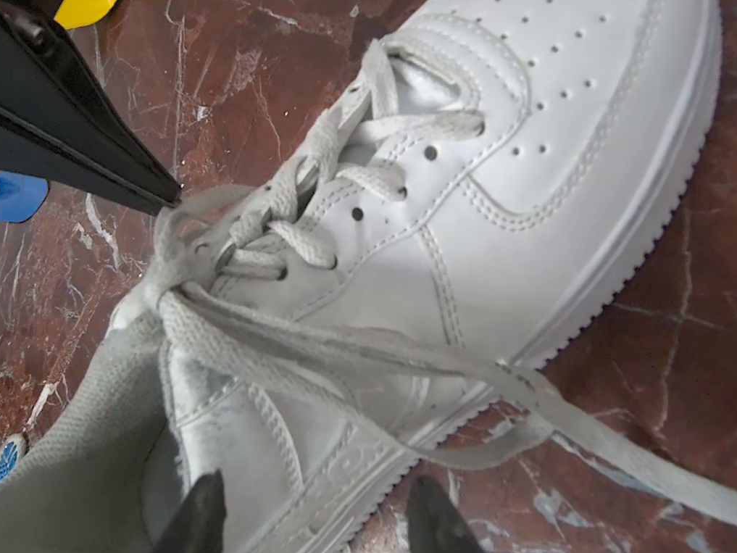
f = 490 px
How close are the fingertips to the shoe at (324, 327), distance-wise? Measured at the fingertips, my distance to the shoe at (324, 327) is 39 millimetres.
